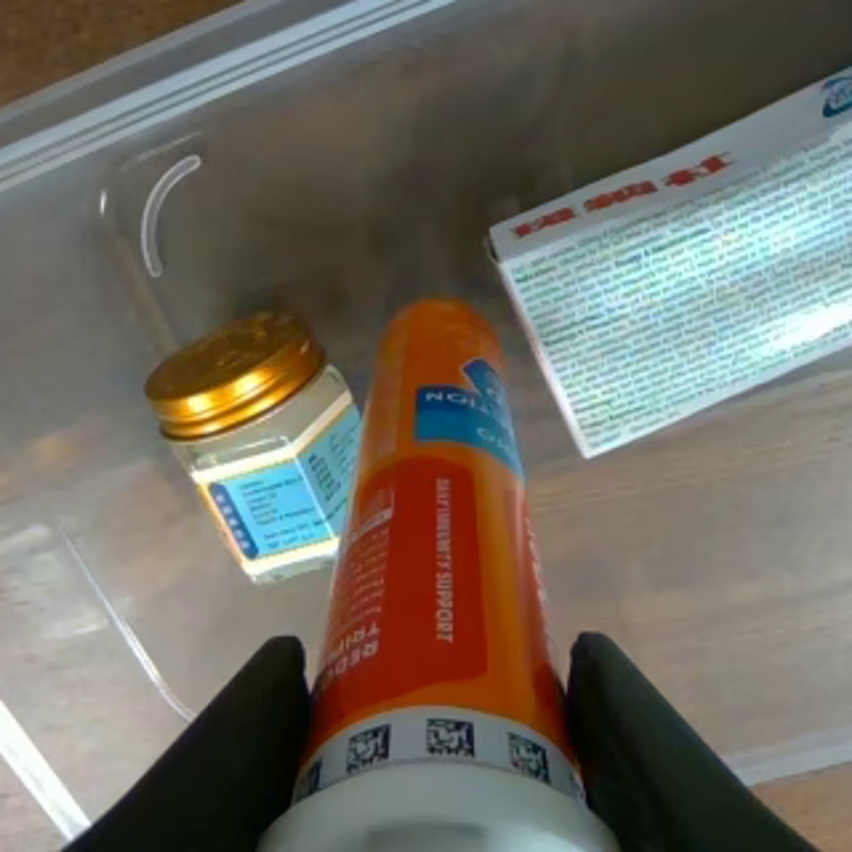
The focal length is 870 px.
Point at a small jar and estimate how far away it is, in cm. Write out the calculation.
Position in the image: (246, 395)
Endpoints: (201, 488), (350, 400)
Size in the image = sqrt((350 - 201)^2 + (488 - 400)^2) = 173 px
Real size: about 3.7 cm
Depth = focal length * real size / size in the image = 870 * 3.7 / 173 = 18.6 cm
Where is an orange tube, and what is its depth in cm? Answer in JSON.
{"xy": [435, 682], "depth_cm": 8.1}
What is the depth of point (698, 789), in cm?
6.2
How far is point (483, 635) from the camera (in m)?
0.09
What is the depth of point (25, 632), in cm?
25.3
